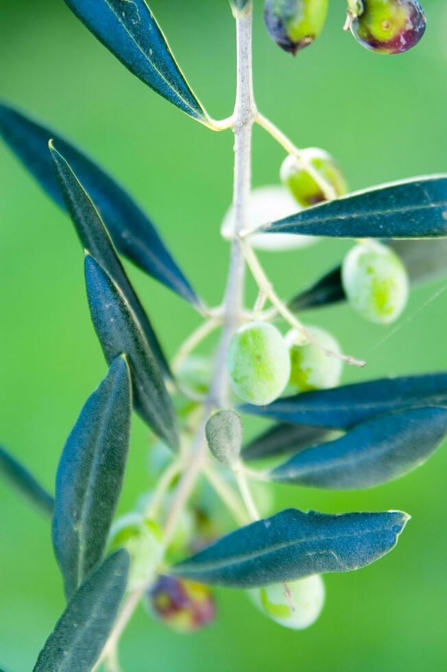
Euclidean distance the small green fruit located at (x=375, y=282) to the narrow pointed leaf located at (x=92, y=476): 6.8 cm
depth margin the unripe green olive located at (x=265, y=214) over the small green fruit located at (x=375, y=282): 3.4 cm
the narrow pointed leaf located at (x=92, y=476) depth from viewpoint: 20.3 cm
the point at (x=415, y=415) depth value: 21.0 cm
the point at (x=60, y=524) distance from viewpoint: 20.7 cm
